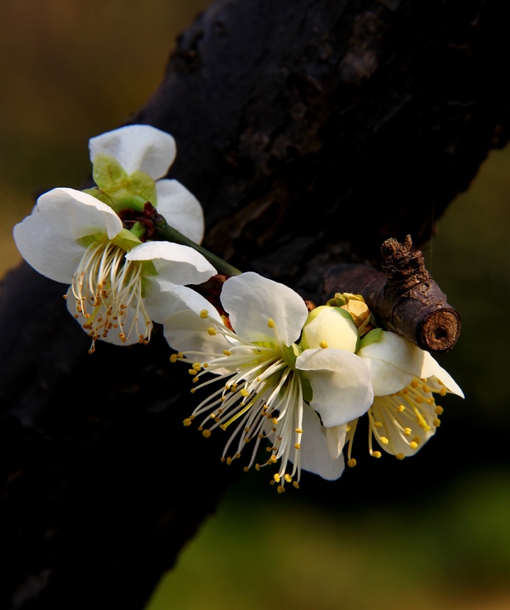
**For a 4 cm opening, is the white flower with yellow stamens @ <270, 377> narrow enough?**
Yes

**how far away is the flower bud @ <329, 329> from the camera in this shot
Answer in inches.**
Approximately 4.3 in

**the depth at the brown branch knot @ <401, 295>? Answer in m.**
Approximately 0.108 m

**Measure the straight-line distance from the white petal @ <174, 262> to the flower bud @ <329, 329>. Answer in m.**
Approximately 0.021 m

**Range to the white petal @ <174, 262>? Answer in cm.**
Approximately 11.4 cm

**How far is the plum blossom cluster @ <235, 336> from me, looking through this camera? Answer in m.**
Approximately 0.115 m

